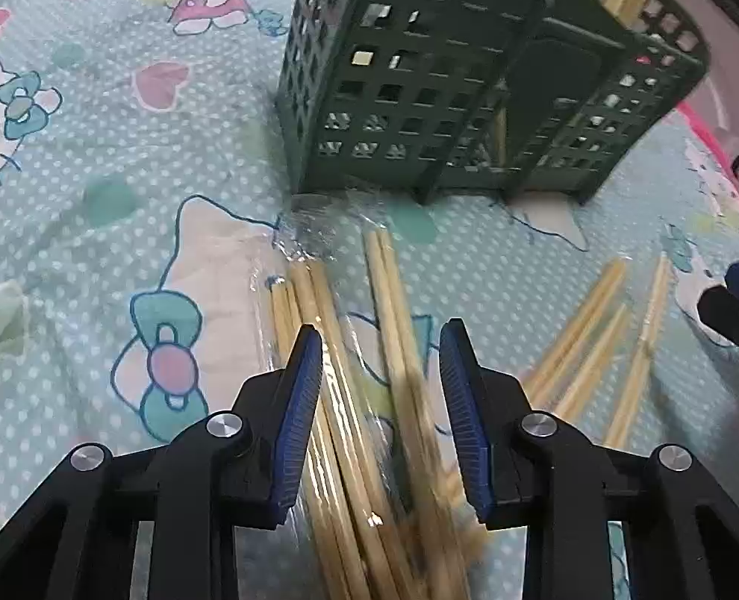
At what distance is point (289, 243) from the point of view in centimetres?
16.6

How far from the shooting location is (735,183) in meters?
0.348

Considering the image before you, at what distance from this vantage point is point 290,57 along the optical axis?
0.172m

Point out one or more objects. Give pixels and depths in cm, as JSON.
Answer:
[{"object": "dark green slotted utensil caddy", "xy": [435, 77], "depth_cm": 13.7}, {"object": "teal cartoon-cat cloth", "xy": [2, 204], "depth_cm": 13.0}]

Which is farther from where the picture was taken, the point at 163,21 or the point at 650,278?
the point at 650,278

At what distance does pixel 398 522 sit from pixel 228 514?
0.084 meters

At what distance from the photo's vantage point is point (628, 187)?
0.861 feet

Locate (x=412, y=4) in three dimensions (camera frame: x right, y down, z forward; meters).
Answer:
(0.012, -0.081, 0.108)

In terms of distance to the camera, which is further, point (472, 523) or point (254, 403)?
point (472, 523)

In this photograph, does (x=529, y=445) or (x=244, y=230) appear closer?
(x=529, y=445)

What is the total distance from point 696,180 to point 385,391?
0.338 m

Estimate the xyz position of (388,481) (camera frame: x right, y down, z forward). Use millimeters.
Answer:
(6, 58, 139)

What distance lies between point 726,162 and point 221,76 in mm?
474

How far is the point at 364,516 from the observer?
12.7 cm

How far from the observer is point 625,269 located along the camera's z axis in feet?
0.728

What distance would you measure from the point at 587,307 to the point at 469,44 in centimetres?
12.7

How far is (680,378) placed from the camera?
199 mm

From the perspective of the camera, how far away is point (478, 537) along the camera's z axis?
0.445ft
